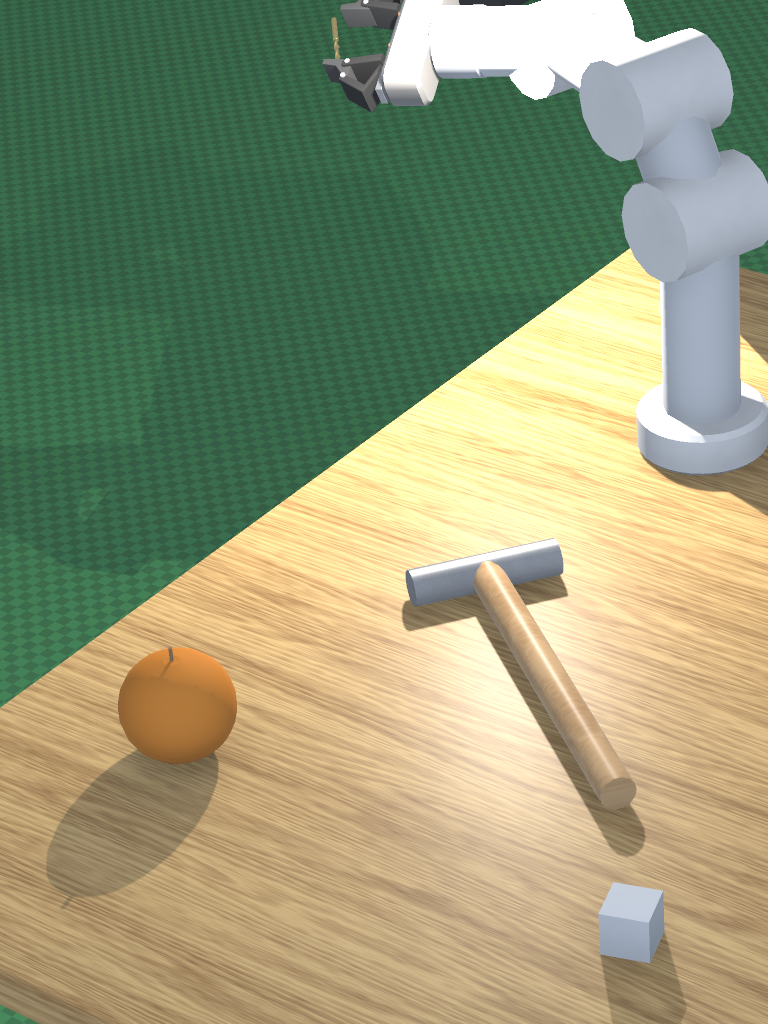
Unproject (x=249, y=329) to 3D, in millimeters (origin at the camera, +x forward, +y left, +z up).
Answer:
(3876, 170, 231)

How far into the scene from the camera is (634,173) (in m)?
4.180

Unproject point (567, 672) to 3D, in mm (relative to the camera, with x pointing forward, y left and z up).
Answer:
(2096, -126, -110)

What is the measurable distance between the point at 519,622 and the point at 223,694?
0.738 ft

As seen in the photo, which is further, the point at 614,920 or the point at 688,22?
the point at 688,22

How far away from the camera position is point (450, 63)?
2525mm

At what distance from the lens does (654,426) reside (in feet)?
7.553

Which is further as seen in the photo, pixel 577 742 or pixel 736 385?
pixel 736 385

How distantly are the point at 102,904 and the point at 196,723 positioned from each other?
145mm

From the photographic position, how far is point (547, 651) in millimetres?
2076

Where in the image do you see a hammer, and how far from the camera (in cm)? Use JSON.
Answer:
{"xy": [531, 649], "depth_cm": 207.9}

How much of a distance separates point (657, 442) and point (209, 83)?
7.755ft

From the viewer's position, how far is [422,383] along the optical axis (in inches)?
146.66

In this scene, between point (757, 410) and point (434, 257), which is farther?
point (434, 257)

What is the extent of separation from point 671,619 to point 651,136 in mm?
348

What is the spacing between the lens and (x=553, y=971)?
1.832m

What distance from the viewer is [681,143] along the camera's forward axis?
7.235 ft

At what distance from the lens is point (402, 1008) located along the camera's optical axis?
1.813 metres
